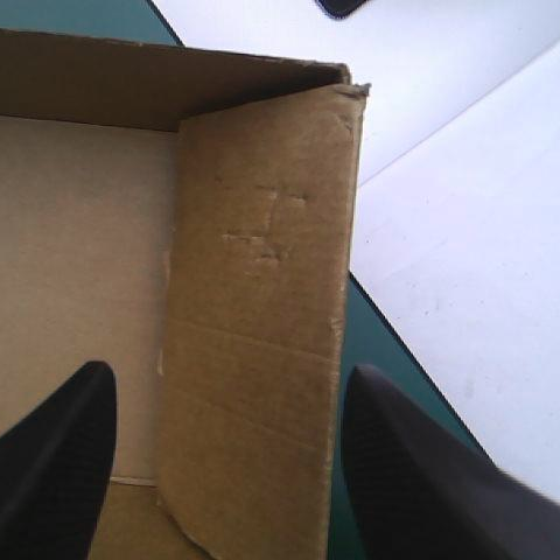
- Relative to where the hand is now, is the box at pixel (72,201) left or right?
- Pretty sure it's left.
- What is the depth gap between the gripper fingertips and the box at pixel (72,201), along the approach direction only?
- 17.2 centimeters forward.
